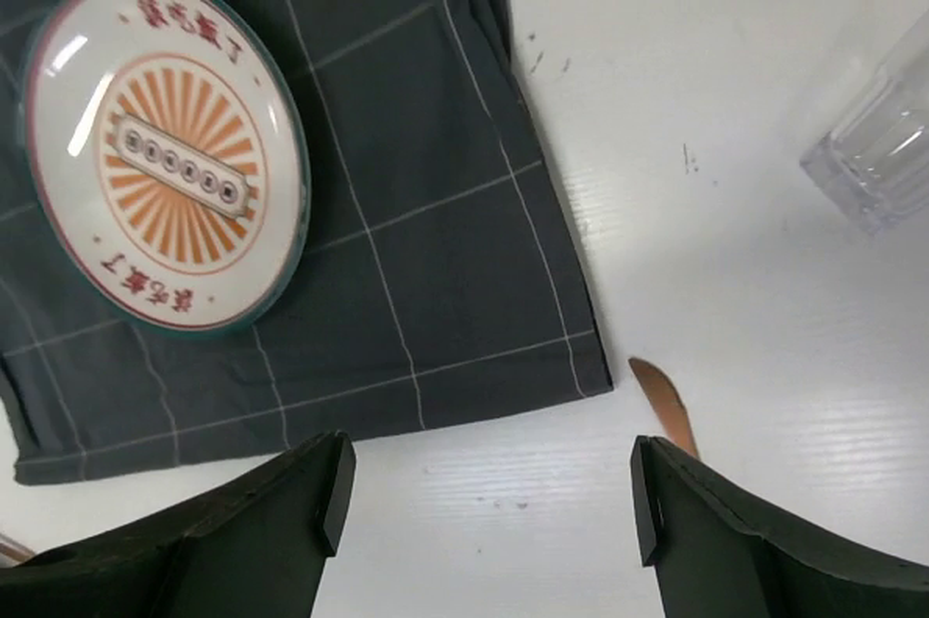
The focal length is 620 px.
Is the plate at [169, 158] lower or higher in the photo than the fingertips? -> Higher.
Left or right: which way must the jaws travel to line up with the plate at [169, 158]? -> Left.
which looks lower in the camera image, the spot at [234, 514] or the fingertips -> The spot at [234, 514].
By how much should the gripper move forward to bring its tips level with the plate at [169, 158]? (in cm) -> ~24.6 cm.
